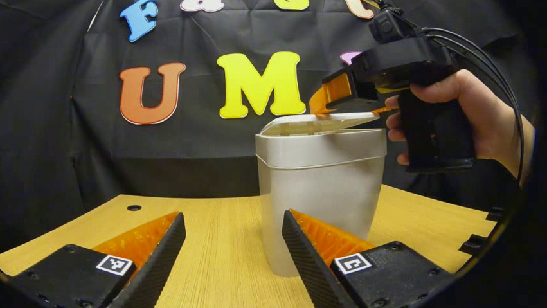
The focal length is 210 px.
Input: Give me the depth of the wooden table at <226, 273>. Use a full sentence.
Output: Along the camera's viewing axis, the wooden table at <226, 273> is 31.9 cm out.
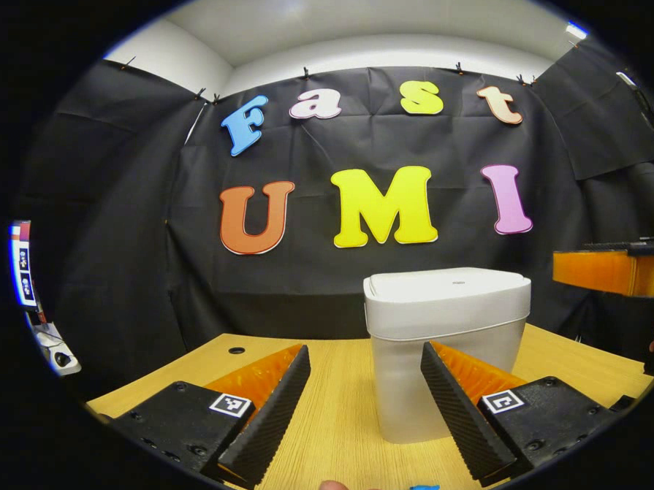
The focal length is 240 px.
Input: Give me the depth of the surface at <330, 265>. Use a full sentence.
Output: Along the camera's viewing axis, the surface at <330, 265> is 73.8 cm out.
